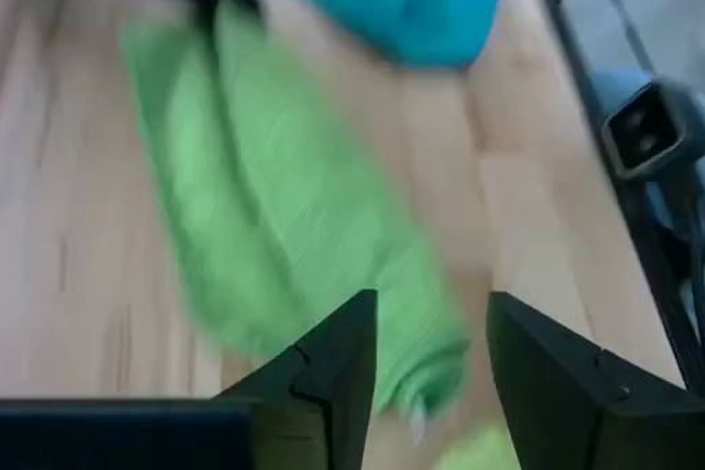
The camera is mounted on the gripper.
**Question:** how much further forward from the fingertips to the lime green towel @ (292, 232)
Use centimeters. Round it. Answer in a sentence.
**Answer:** The remaining forward travel before the fingers are even with the lime green towel @ (292, 232) is 7 cm.

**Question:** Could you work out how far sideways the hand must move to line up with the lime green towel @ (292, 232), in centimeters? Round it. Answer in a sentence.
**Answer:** The arm's lateral step to align the jaws with the lime green towel @ (292, 232) is 5 cm to the left.

